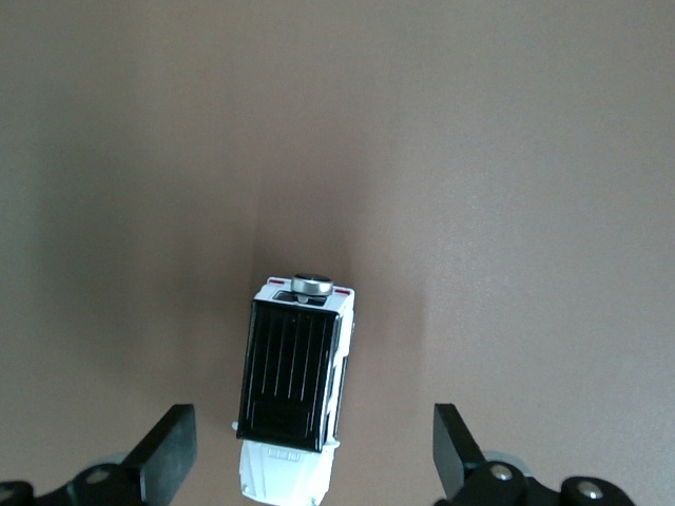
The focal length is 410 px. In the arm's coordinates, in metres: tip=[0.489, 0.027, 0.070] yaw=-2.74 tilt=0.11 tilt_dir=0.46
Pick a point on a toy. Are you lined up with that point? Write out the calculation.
Toy: pixel (301, 329)
Going straight down, the gripper lands at: (326, 381)
Error right in the image: about -0.011 m
Error up in the image: about 0.025 m
Image right, in the arm's axes = (cos(yaw), sin(yaw)) = (cos(-2.74), sin(-2.74)) = (-0.920, -0.391)
Image up, in the arm's axes = (-sin(yaw), cos(yaw)) = (0.391, -0.920)
Move = error right * image right + error up * image up = -0.011 * (-0.920, -0.391) + 0.025 * (0.391, -0.920) = (0.020, -0.019) m
New position = tip + move = (0.489, 0.027) + (0.020, -0.019) = (0.509, 0.008) m
Distance to move = sqrt(0.020^2 + (-0.019)^2) = 0.028 m
Lined up (within 0.02 m)? 0.028 >= 0.02, so no
